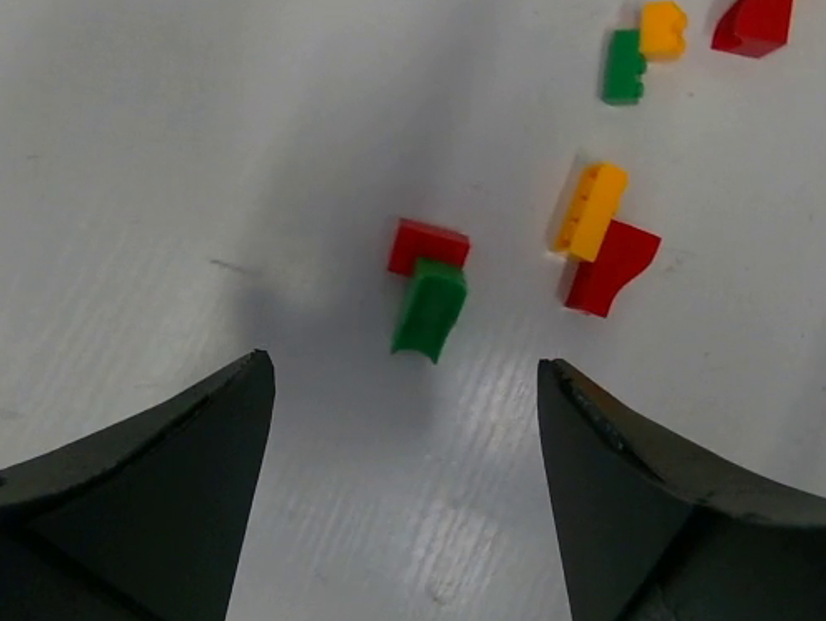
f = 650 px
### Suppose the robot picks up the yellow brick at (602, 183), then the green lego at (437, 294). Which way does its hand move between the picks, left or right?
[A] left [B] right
[A]

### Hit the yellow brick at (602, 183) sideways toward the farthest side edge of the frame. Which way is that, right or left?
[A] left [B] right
[A]

